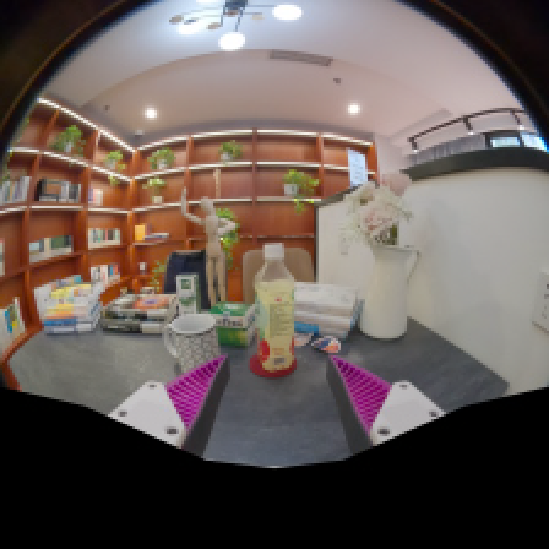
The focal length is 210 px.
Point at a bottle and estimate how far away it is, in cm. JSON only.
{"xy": [273, 283], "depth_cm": 30.3}
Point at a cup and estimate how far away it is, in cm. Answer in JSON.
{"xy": [192, 339], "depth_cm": 30.1}
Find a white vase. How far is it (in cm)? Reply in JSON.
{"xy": [383, 314], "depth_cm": 42.1}
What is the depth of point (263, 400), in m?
0.276
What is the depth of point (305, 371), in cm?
34.8
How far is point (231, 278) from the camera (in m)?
2.562
